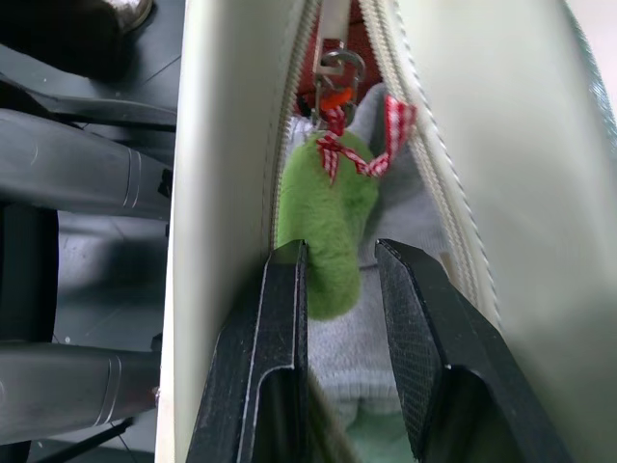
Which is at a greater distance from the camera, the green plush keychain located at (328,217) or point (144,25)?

point (144,25)

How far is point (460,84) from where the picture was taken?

roughly 3.4 inches

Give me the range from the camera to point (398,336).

roughly 3.0 inches

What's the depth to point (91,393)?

roughly 15.5 inches

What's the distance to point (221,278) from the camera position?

roughly 2.8 inches

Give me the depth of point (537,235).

roughly 2.9 inches

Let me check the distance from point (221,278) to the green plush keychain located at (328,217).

roughly 1.6 inches

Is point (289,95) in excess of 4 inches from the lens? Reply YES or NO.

NO

